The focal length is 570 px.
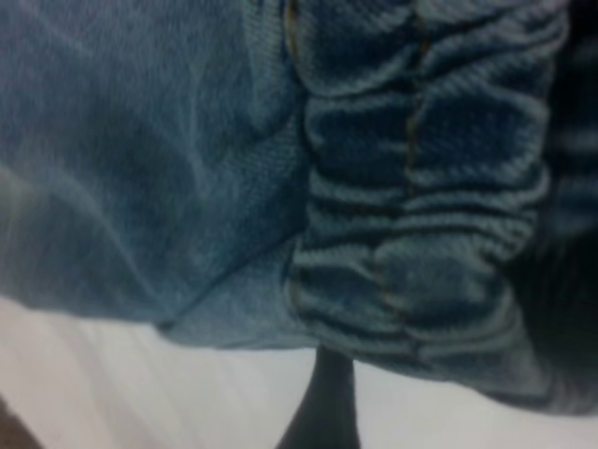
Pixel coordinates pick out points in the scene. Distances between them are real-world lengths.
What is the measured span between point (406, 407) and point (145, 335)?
175mm

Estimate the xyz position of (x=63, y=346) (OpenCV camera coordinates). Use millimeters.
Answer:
(-181, 91, 450)

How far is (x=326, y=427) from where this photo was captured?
0.091m

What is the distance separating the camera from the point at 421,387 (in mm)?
189

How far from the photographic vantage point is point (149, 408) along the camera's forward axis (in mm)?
396

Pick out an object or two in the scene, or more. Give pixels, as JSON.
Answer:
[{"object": "gathered waistband", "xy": [420, 235]}]

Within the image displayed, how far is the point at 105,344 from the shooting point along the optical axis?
0.378 m

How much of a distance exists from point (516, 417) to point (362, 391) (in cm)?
6.0

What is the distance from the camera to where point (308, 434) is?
89mm

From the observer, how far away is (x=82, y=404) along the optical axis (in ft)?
1.698

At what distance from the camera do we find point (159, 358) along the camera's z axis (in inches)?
13.04

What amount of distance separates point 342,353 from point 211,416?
0.776 ft

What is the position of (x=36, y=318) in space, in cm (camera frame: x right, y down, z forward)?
(-20.3, 7.0, 45.2)

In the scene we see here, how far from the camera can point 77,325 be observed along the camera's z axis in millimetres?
395
